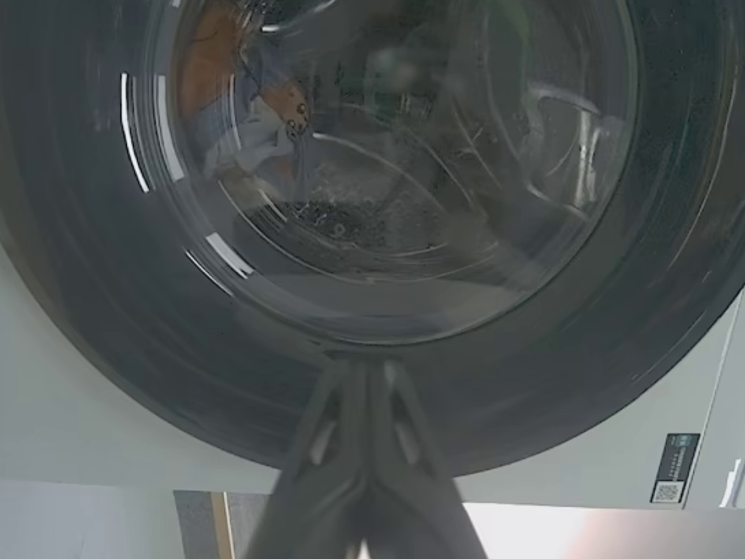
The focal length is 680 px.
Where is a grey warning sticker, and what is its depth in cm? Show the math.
Pixel: (678, 442)
Edge pixels: (666, 503), (683, 433)
Size in the image = √((683 − 666)² + (503 − 433)²) = 72 px
Physical size ≈ 5.6 cm
Depth = focal length × physical size / size in the image = 680 × 5.6 / 72 = 52.9 cm
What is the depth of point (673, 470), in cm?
50.9
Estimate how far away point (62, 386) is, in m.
0.542
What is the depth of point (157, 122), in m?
0.428
